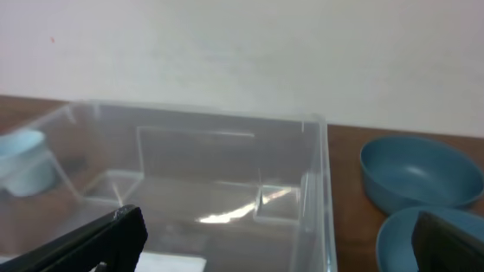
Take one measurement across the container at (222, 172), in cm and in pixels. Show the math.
True size ≈ 19.7 cm
Opposite edges: (167, 256), (176, 107)
Size in the image = √((176 - 167)² + (256 - 107)²) = 149 px
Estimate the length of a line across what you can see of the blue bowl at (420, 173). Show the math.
True size ≈ 16.8 cm
Opposite edges: (363, 177), (478, 167)
Size in the image = √((478 - 363)² + (177 - 167)²) = 115 px
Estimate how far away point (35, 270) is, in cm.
6.1
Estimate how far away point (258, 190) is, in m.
0.438
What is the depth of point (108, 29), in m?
0.638
